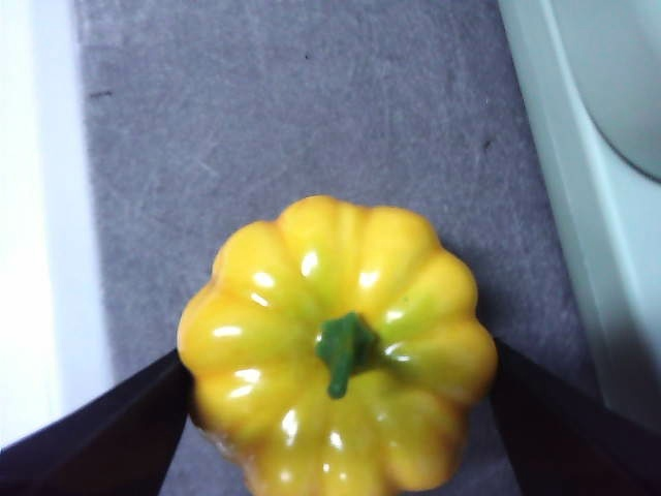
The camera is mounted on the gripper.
From where the picture was taken, the grey worktop at (310,102) is about 173 millimeters away.
The camera depth at the point at (252,341) is 104 millimeters.
The grey worktop at (310,102) lies at a distance from the point at (252,341) of about 102 millimeters.
From the viewpoint of this photo, the point at (422,219) is 120 millimeters away.
